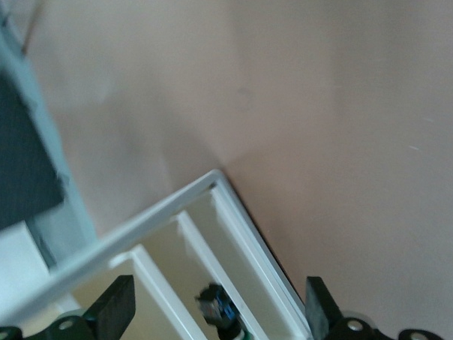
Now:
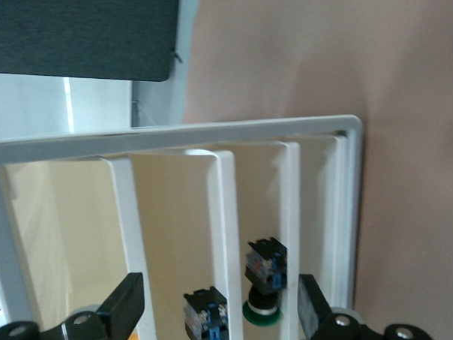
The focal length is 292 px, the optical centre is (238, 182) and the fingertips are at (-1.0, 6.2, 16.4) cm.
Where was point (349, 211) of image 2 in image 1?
[250, 231]
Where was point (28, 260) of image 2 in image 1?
out of view
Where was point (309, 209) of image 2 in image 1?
[224, 246]
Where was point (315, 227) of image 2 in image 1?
[236, 256]
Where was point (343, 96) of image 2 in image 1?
[201, 159]
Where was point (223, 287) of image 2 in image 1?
out of view
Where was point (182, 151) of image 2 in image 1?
[106, 267]
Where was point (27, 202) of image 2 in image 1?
out of view
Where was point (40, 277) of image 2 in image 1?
out of view
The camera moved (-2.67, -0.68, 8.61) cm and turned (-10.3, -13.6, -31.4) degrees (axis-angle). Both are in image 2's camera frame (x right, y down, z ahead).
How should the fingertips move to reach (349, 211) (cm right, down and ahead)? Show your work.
Match in image 1: (250, 231)
Lens distortion: small
With the camera's turn undone = (250, 231) rotated by (10.3, 13.6, 31.4) degrees = (303, 199)
Shift in x = 303 - 349 = -46 px
Pixels from centre = 303 - 238 = 65 px
Depth = (focal length · move right - pixels from centre · move ahead) / shift = (292 · (-2.67) - 65 · 8.61) / (-46) = (-779.64 - 559.65) / (-46) = -1339.29 / (-46) = 29.1 cm
Right of the camera = (x - centre x) · depth / focal length = (349 - 238) · 29.1 / 292 = 11.1 cm
Down from the camera = (y - centre y) · depth / focal length = (211 - 182) · 29.1 / 292 = 2.9 cm
From the fingertips = (right, down, depth) - fingertips = (11.1, 2.9, 29.1) - (-1.0, 6.2, 16.4) = (12.1, -3.3, 12.7) cm
Between the fingers? no
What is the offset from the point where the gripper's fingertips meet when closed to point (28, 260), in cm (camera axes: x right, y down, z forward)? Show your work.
Match in image 1: out of view, so can't triangulate
Estimated depth ≈ 17.0 cm
Right of the camera ≈ -12.4 cm
Down from the camera ≈ 4.6 cm
From the fingertips = (right, down, depth) - fingertips = (-12.4, 4.6, 17.0) - (-1.0, 6.2, 16.4) = (-11.4, -1.6, 0.6) cm
Between the fingers? no
